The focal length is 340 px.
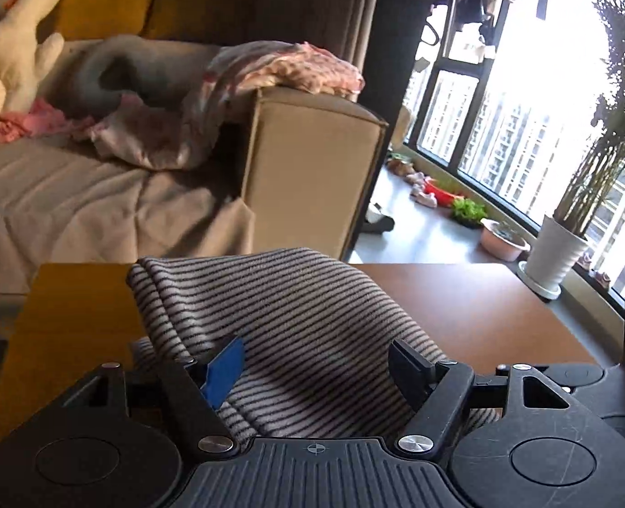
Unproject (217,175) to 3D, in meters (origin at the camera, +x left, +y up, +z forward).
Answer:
(0.179, 0.149, 0.611)

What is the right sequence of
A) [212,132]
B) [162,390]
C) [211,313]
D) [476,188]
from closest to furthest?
[162,390]
[211,313]
[212,132]
[476,188]

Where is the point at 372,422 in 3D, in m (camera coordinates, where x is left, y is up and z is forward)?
(-0.026, -0.072, 0.131)

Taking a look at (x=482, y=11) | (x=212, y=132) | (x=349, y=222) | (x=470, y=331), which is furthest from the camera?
(x=482, y=11)

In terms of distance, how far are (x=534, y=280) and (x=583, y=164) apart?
71.0 centimetres

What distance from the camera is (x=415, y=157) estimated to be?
307.9cm

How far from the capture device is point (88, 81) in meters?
0.73

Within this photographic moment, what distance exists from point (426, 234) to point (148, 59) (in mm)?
1680

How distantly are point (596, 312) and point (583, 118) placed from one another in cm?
124.7

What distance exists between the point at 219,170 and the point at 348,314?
0.53m

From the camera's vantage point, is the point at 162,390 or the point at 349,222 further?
the point at 349,222

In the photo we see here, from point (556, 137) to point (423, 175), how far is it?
121.9cm

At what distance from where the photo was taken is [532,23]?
169.4 cm

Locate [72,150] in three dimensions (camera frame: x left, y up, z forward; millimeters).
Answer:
(539, 237, 594)

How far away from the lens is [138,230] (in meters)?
0.52

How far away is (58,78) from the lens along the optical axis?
0.69 meters

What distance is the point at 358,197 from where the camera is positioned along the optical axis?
647 millimetres

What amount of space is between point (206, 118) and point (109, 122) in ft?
0.83

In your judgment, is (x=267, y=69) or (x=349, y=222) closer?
(x=267, y=69)

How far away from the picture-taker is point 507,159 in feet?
7.33

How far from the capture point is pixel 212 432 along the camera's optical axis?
0.212ft

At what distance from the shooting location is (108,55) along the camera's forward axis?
728 mm

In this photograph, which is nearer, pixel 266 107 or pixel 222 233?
pixel 266 107
